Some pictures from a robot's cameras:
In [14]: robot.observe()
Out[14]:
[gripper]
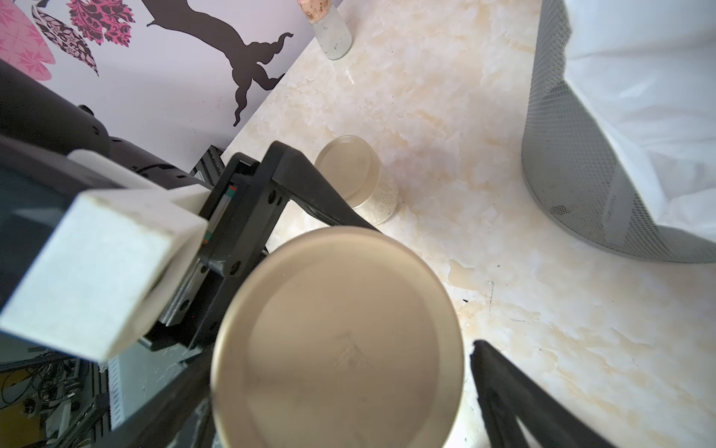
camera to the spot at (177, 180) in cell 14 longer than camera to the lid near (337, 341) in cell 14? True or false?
true
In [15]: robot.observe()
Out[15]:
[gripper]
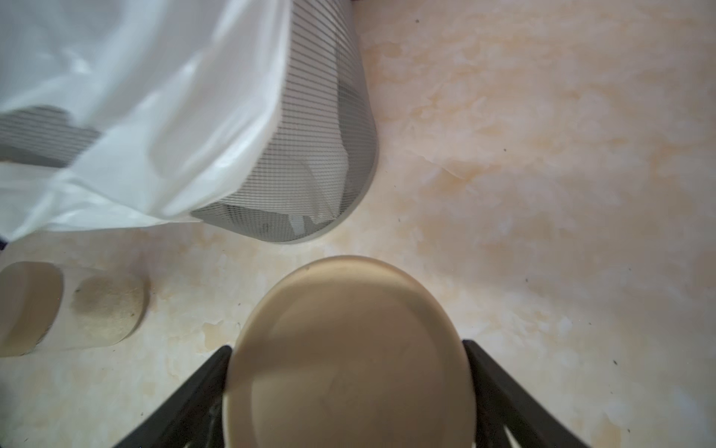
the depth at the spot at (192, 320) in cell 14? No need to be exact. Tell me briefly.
Maybe 132 mm.
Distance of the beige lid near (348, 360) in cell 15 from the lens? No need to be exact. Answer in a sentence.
I'd estimate 81 mm.
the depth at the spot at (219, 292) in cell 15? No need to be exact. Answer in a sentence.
It's roughly 308 mm from the lens.
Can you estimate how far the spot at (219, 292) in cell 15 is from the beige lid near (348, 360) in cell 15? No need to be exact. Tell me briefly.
280 mm
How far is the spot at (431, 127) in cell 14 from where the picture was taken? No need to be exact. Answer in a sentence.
The spot at (431, 127) in cell 14 sits about 381 mm away.
